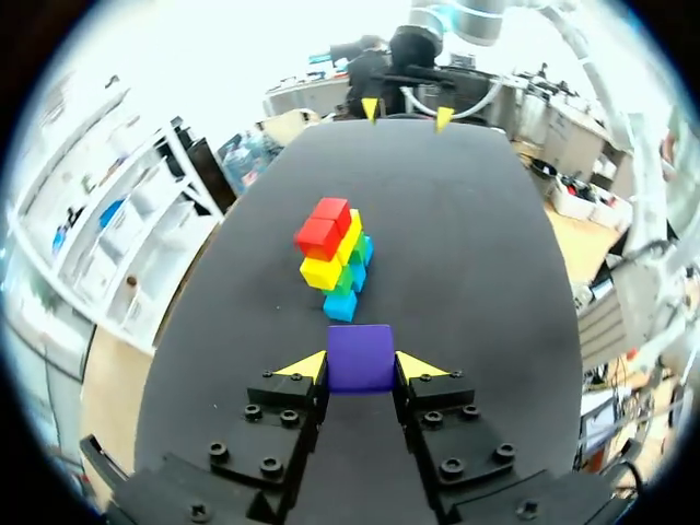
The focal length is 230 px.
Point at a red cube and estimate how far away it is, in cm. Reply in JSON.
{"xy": [317, 240], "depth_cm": 20.6}
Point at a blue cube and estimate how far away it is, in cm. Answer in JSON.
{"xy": [339, 306], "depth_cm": 26.3}
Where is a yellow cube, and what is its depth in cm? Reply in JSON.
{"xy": [322, 273], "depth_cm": 22.0}
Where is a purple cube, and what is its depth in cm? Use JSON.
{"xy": [361, 358], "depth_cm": 9.8}
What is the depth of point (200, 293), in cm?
34.3
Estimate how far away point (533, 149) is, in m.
1.79
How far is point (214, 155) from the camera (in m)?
1.61
